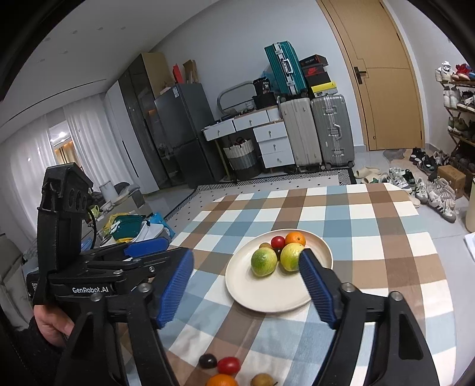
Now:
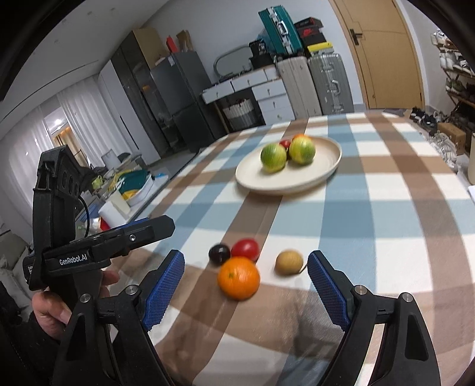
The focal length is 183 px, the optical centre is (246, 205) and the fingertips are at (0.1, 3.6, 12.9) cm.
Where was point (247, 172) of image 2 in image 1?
[237, 272]
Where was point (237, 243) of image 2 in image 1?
[223, 360]
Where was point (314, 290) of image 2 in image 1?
out of view
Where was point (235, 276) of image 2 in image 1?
out of view
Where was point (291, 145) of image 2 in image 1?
[282, 252]
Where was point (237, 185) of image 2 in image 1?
[226, 288]
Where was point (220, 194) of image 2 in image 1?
[210, 289]
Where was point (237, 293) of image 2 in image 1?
out of view
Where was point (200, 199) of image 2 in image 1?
[192, 289]
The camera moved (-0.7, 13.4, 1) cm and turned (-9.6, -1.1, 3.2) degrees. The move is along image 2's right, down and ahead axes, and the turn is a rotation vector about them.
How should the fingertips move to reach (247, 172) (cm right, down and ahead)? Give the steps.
Same point in image 1: (237, 272)
Lens distortion: small
With the camera's turn undone = (237, 272) rotated by (9.6, 1.1, -3.2) degrees = (244, 239)
Disparity in y = 239 − 172 = 67 px
Pixels from centre = 239 − 205 = 34 px
Depth = (focal length × move down − pixels from centre × move ahead) / disparity = (183 × 13.4 − 34 × 1) / 67 = (2452.2 − 34) / 67 = 2418.2 / 67 = 36.1 cm
Right of the camera ≈ 0.3 cm
Down from the camera ≈ -6.7 cm
Offset = (right, down, depth) − fingertips = (0.3, -6.7, 36.1) − (0.1, 3.6, 12.9) = (0.2, -10.3, 23.2) cm
If I closed now, would that point be between the fingertips? no
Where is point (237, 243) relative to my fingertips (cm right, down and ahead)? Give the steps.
Same point in image 1: (223, 360)
Lens distortion: too large to triangulate
Estimated depth ≈ 19.8 cm
Right of the camera = (x − centre x) × depth / focal length = (237 − 246) × 19.8 / 183 = -1.0 cm
Down from the camera = (y − centre y) × depth / focal length = (243 − 205) × 19.8 / 183 = 4.1 cm
Offset = (right, down, depth) − fingertips = (-1.0, 4.1, 19.8) − (0.1, 3.6, 12.9) = (-1.1, 0.5, 6.9) cm
If I closed now, would that point be between the fingertips? no
